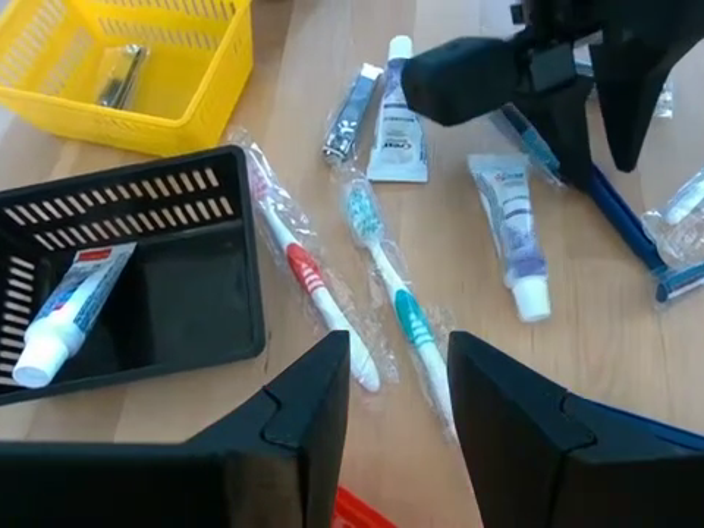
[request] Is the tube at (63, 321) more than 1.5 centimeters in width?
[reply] yes
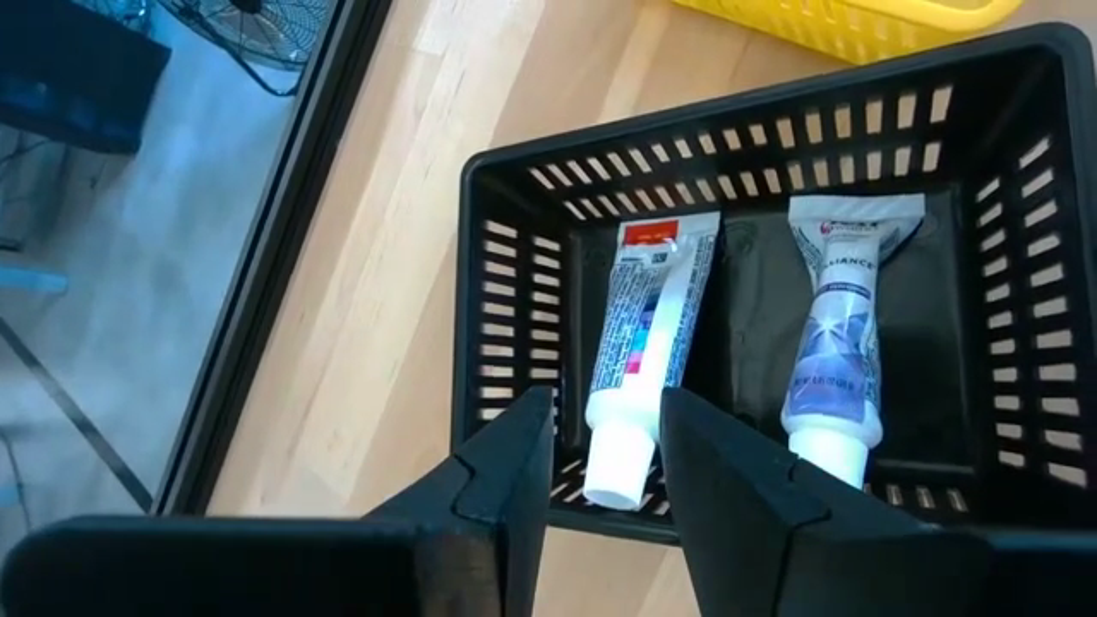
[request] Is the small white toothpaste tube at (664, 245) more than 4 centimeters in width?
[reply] no
